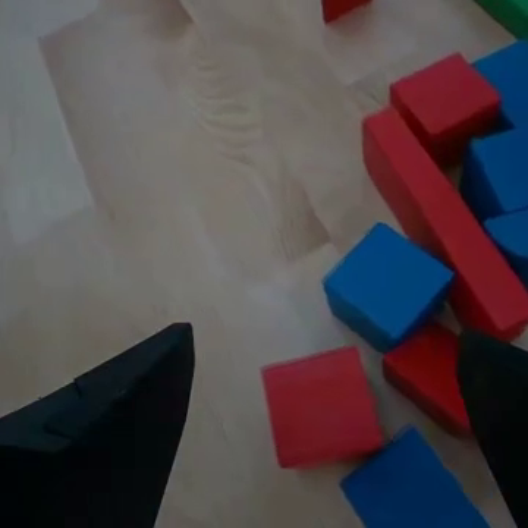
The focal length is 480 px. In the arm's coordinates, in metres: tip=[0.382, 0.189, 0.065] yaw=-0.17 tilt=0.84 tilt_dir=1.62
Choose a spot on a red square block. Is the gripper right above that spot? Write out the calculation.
Red square block: pixel (320, 396)
Going straight down, the gripper lands at: (344, 380)
Offset right in the image ≈ -0.007 m
Offset up in the image ≈ -0.004 m
Image right, in the arm's axes = (cos(yaw), sin(yaw)) = (cos(-0.17), sin(-0.17)) = (0.986, -0.169)
Image up, in the arm's axes = (-sin(yaw), cos(yaw)) = (0.169, 0.986)
Move = offset right · image right + offset up · image up = -0.007 · (0.986, -0.169) + (-0.004) · (0.169, 0.986) = (-0.008, -0.003) m
Target = tip + move = (0.382, 0.189) + (-0.008, -0.003) = (0.374, 0.186) m
Length of the move = √((-0.008)² + (-0.003)²) = 0.009 m
Lined up (within 0.02 m)? 0.009 < 0.02, so yes
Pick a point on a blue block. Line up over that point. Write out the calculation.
Blue block: pixel (404, 493)
Going straight down, the gripper lands at: (344, 380)
Offset right in the image ≈ 0.013 m
Offset up in the image ≈ -0.030 m
Image right, in the arm's axes = (cos(yaw), sin(yaw)) = (cos(-0.17), sin(-0.17)) = (0.986, -0.169)
Image up, in the arm's axes = (-sin(yaw), cos(yaw)) = (0.169, 0.986)
Move = offset right · image right + offset up · image up = 0.013 · (0.986, -0.169) + (-0.030) · (0.169, 0.986) = (0.008, -0.032) m
Target = tip + move = (0.382, 0.189) + (0.008, -0.032) = (0.390, 0.157) m
Length of the move = √(0.008² + (-0.032)²) = 0.033 m
Already lined up (within 0.02 m)? 0.033 ≥ 0.02, so no
